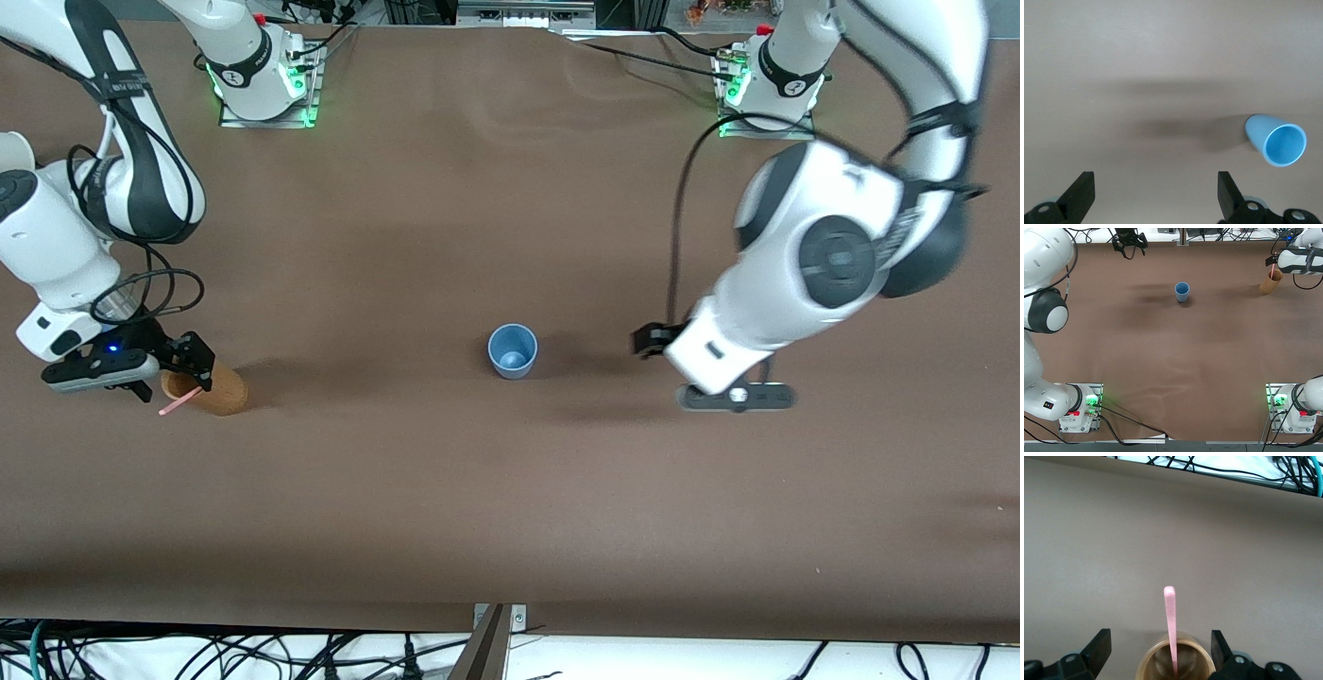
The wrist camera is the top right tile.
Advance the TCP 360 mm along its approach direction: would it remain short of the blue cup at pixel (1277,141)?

No.

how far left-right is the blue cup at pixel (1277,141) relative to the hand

0.235 m right.

